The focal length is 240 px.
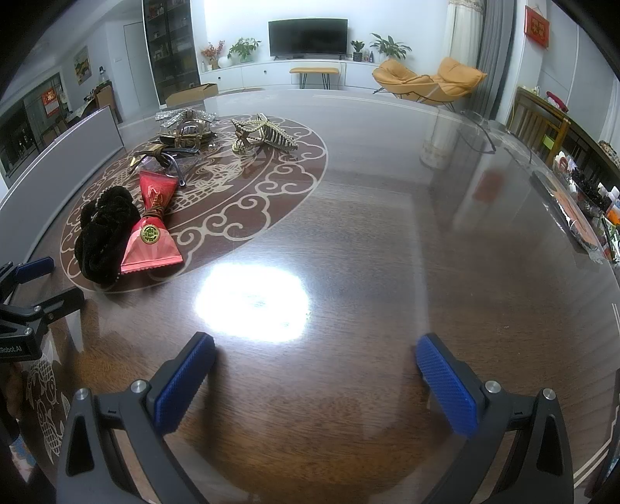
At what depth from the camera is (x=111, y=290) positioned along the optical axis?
14.5 centimetres

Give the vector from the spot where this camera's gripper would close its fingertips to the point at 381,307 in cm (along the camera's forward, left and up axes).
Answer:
(1.1, -4.0, 1.2)

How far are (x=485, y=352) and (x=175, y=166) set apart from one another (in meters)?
0.333

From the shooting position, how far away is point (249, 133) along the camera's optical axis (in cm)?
23.7

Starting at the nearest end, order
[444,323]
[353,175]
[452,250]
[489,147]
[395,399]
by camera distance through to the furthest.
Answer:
[395,399] → [444,323] → [452,250] → [353,175] → [489,147]

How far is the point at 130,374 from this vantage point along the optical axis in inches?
4.32

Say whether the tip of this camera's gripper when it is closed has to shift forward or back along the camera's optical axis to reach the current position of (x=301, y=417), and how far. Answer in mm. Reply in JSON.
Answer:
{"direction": "back", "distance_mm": 25}

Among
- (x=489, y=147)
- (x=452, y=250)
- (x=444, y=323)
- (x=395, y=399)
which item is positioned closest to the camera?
(x=395, y=399)

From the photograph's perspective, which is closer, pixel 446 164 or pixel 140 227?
pixel 140 227

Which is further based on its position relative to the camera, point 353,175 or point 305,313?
point 353,175

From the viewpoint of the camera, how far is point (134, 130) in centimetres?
39.9

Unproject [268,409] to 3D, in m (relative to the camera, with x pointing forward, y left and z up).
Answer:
(0.106, 0.023, -0.073)

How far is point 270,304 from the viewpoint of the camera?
0.142 metres

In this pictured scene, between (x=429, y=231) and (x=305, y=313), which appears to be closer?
(x=305, y=313)

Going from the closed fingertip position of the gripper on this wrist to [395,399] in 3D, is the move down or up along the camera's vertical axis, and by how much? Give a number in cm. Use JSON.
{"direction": "down", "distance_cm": 3.4}

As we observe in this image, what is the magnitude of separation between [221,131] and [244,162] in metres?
0.133

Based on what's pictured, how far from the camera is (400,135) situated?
293 mm

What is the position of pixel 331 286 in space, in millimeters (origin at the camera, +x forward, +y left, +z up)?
(149, -12, -12)

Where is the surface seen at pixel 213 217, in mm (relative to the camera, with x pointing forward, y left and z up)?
(188, 85, 43)

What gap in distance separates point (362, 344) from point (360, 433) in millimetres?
50

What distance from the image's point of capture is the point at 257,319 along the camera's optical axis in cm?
13.6

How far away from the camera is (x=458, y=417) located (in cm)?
6.2

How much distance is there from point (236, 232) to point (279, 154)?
12.7 centimetres

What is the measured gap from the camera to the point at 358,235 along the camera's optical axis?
6.86 inches

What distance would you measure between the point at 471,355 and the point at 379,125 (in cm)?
33.6

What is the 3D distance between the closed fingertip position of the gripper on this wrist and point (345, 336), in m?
0.017

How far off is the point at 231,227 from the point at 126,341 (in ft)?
0.395
